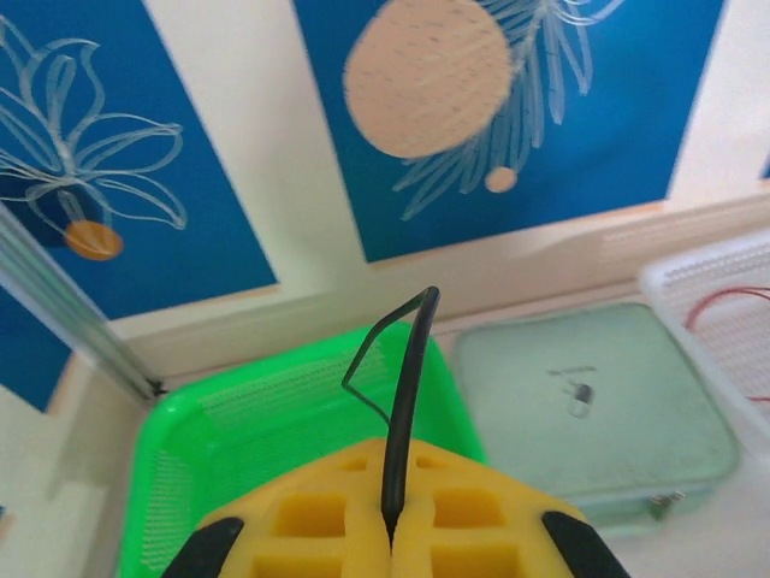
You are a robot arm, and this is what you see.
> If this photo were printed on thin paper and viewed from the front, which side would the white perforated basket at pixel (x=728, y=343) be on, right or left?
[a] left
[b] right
b
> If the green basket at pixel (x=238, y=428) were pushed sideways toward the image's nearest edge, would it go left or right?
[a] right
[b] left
b
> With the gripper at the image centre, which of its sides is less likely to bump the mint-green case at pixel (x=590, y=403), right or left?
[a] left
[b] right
a
